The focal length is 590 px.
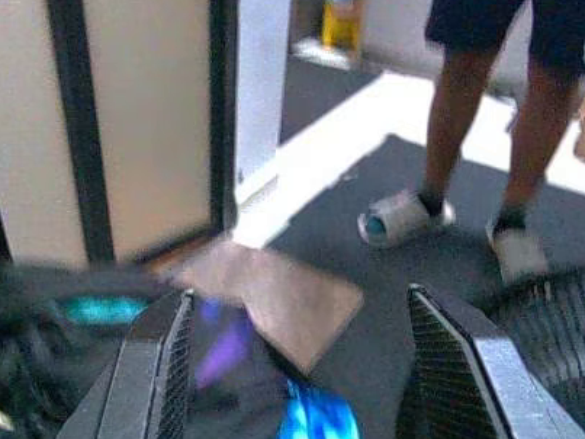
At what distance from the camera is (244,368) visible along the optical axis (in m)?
0.34

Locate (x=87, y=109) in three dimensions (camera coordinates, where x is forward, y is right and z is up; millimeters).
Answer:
(911, -327, 176)

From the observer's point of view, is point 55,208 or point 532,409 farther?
point 55,208

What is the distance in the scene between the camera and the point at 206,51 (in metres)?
1.07

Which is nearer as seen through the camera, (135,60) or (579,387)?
(579,387)

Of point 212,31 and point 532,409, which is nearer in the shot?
point 532,409

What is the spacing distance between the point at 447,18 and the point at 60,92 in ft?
2.32

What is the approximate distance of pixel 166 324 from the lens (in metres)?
0.09

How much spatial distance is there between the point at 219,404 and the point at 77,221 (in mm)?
736

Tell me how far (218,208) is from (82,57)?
18.89 inches

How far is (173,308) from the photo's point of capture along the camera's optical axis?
0.10 m

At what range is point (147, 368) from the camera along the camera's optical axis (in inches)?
3.26

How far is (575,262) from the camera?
416mm

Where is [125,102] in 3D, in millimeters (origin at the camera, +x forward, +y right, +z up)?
(965, -281, 197)

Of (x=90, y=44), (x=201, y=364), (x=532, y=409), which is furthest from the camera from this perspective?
(x=90, y=44)

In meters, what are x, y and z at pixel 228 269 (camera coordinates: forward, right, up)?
(1.197, -0.132, -0.103)

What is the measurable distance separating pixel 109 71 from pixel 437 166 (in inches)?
28.21

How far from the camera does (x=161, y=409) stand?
7.8 cm

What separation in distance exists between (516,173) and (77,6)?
0.90m

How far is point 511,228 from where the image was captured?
127.3 centimetres

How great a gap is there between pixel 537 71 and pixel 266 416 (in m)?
0.98

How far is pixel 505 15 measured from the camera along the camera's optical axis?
42.52 inches

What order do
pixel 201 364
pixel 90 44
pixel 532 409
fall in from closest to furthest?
pixel 532 409, pixel 201 364, pixel 90 44
